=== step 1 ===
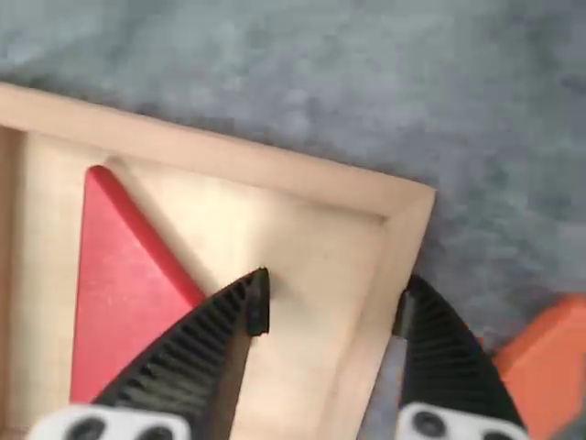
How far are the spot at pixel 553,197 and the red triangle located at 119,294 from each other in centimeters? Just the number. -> 15.1
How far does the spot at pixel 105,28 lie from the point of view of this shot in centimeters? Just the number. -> 14.7
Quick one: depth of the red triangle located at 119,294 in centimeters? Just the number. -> 15.7
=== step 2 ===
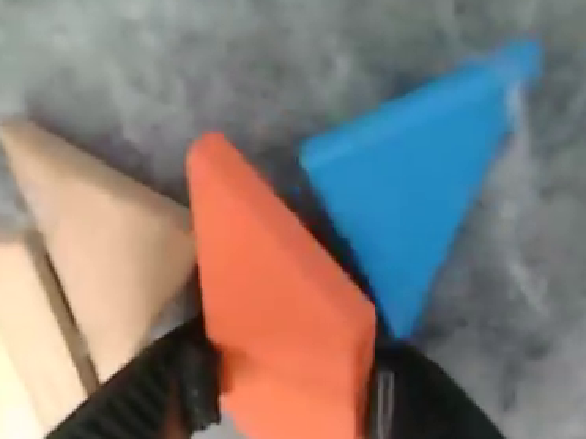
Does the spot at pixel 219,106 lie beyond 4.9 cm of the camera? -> Yep
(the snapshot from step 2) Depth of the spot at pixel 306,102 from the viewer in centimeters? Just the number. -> 10.2
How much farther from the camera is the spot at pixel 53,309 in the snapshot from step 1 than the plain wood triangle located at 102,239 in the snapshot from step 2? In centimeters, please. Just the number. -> 6.7
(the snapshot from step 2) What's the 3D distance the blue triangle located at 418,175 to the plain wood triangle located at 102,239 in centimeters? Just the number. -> 4.7
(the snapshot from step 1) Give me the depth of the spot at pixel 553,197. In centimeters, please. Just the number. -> 12.7
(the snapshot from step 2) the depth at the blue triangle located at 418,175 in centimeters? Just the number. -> 10.0
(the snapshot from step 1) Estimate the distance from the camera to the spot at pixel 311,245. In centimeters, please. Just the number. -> 13.9
